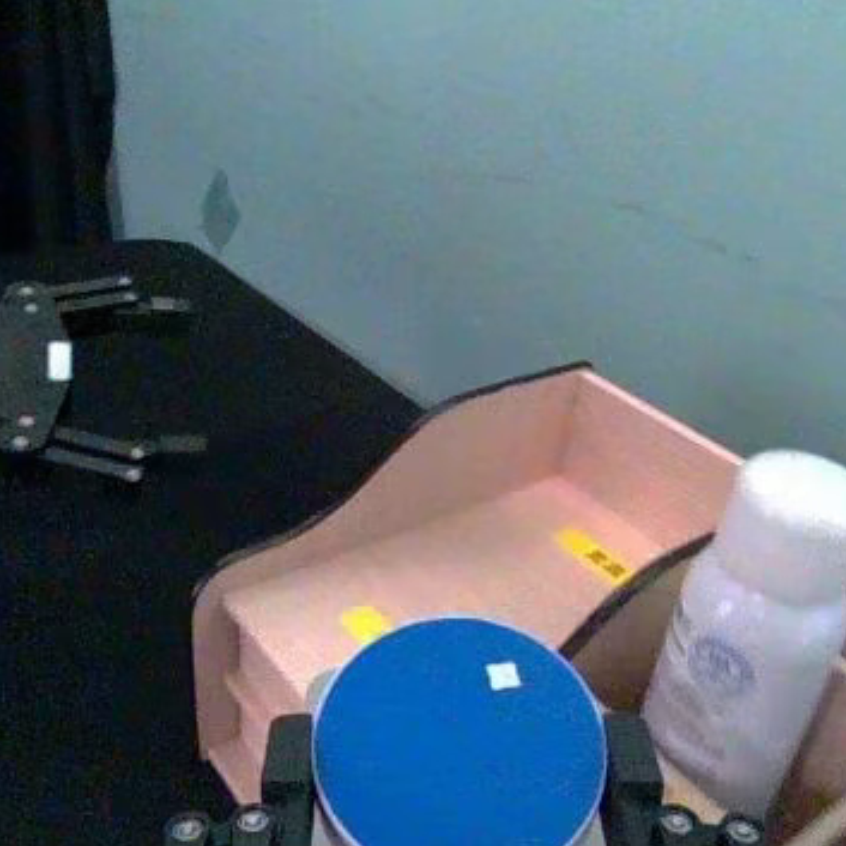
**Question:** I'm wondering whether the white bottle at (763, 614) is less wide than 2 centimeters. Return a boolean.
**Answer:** false

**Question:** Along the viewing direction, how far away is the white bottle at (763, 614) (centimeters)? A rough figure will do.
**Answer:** 24

